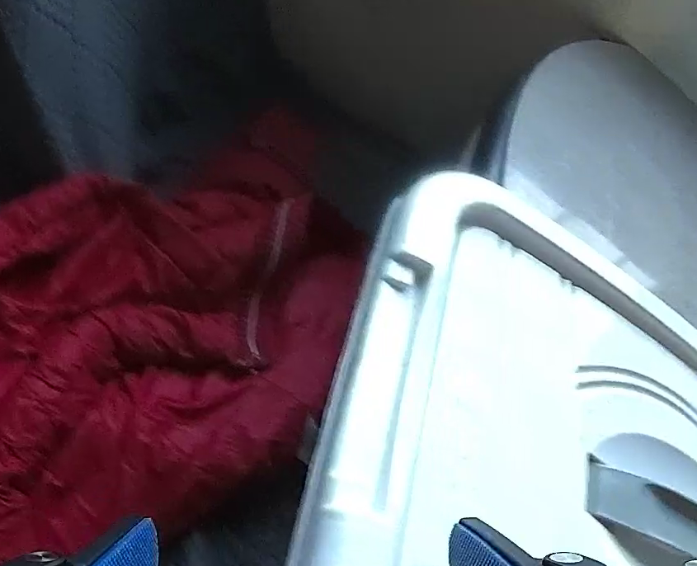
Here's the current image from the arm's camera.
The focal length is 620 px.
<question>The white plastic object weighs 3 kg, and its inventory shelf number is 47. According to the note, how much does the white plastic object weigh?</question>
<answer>The white plastic object weighs 3 kg.</answer>
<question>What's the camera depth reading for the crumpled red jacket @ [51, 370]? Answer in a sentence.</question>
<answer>The camera is separated from the crumpled red jacket @ [51, 370] by 0.356 m.</answer>
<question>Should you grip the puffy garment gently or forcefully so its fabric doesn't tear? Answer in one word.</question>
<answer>Gently</answer>
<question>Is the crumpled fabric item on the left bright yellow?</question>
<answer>No, it's dark red.</answer>
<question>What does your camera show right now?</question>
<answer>A crumpled red garment with a zipper lies on a dark surface beside a white plastic object, with a rounded grey object behind it and parts of the gripper at the bottom edge.</answer>
